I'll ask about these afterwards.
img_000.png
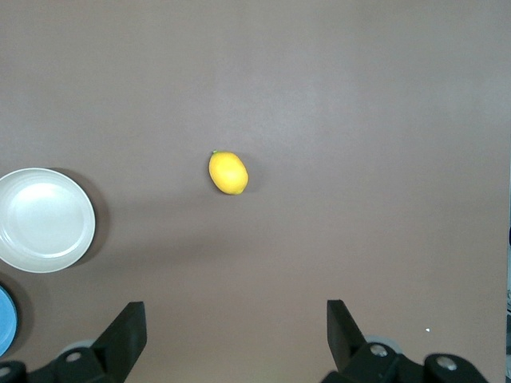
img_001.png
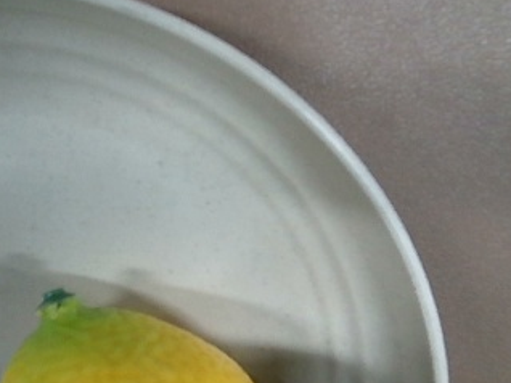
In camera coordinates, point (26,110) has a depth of 5.0 inches.
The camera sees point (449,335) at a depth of 6.2 inches.
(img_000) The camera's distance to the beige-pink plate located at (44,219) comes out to 22.8 inches.
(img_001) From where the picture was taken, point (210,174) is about 5.4 inches away.
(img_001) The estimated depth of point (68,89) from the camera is 5.0 inches.
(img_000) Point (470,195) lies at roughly 25.9 inches from the camera.
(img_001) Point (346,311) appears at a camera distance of 5.6 inches.
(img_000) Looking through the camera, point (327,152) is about 24.4 inches away.
